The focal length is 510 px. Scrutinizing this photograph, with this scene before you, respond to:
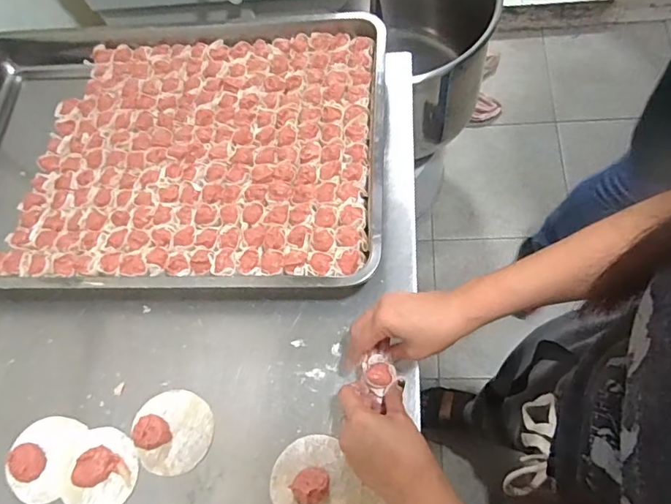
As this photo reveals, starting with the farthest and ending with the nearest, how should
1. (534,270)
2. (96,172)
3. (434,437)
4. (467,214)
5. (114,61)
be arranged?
(467,214)
(434,437)
(114,61)
(96,172)
(534,270)

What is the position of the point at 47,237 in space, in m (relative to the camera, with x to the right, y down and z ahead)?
(-0.342, -0.017, 0.626)

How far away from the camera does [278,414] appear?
1.726ft

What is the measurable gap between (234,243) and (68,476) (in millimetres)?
291

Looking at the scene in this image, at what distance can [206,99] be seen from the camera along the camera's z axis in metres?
0.684

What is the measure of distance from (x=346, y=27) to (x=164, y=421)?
1.772 ft

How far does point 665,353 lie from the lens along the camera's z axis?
20.7cm

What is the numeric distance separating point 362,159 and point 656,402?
1.496ft

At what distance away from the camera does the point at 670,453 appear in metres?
0.191

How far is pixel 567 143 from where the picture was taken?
152.1 centimetres

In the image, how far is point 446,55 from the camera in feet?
4.398

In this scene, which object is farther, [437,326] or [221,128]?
[221,128]

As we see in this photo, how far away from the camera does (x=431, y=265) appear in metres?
1.394

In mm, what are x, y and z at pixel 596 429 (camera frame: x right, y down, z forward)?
(159, 108, 299)

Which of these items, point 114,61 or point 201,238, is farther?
point 114,61

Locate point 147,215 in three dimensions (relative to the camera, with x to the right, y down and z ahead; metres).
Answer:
(-0.223, -0.043, 0.618)

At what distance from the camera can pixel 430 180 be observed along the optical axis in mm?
1526

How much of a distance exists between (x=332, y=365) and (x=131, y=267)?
10.01 inches

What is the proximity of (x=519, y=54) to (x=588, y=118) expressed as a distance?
32.1cm

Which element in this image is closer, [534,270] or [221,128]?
[534,270]

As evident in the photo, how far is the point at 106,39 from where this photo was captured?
755 mm

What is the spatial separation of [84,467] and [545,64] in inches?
66.21

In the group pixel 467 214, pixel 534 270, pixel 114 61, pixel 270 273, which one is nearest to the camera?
pixel 534 270
